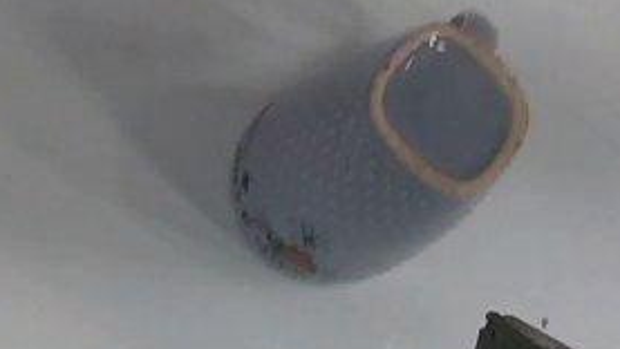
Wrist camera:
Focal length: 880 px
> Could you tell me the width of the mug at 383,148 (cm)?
For the mug at 383,148, the width is 5.6 cm.
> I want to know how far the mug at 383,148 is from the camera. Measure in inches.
The mug at 383,148 sits 8.6 in from the camera.
